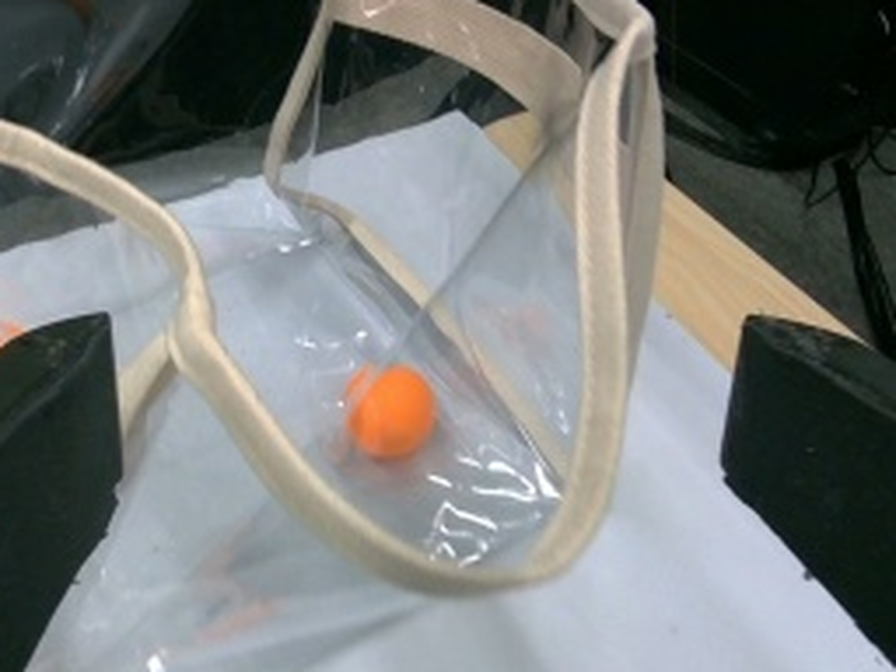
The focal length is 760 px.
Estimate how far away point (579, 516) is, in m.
0.15
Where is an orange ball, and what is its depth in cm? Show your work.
Position in the image: (390, 397)
Opposite edges: (392, 369), (392, 456)
Span in the image = 456 - 369 = 87 px
Actual span ~ 3.7 cm
Distance from the camera = focal length * actual span / span in the image = 760 * 3.7 / 87 = 32.3 cm
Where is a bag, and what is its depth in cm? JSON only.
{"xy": [253, 117], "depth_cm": 35.8}
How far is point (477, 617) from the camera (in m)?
0.29
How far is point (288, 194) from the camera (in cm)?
39.0
